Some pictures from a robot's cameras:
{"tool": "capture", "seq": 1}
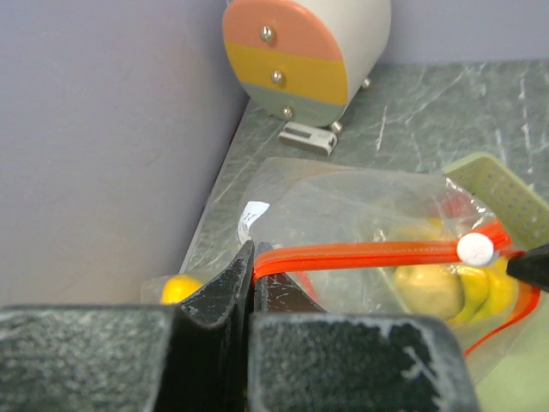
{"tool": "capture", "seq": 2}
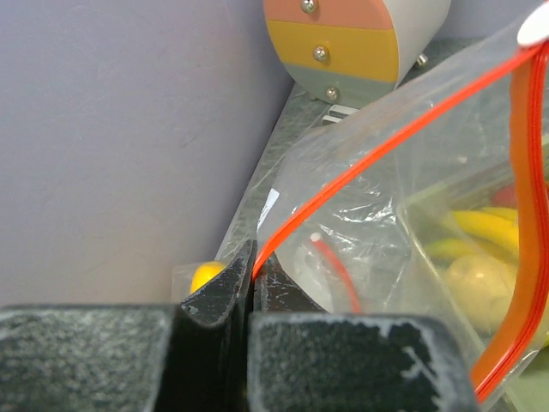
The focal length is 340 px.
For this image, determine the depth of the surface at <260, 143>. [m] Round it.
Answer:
0.66 m
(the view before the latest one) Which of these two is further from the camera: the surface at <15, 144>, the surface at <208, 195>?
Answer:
the surface at <208, 195>
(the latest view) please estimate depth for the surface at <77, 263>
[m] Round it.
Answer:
0.37 m
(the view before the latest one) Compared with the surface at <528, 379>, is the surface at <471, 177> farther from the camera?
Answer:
yes
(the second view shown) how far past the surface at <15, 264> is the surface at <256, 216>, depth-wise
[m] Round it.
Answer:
0.24 m
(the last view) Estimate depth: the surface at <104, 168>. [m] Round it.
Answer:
0.39 m
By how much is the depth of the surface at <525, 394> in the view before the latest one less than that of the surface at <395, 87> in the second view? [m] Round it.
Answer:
0.12 m
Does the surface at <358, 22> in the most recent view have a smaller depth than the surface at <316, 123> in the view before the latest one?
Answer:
yes
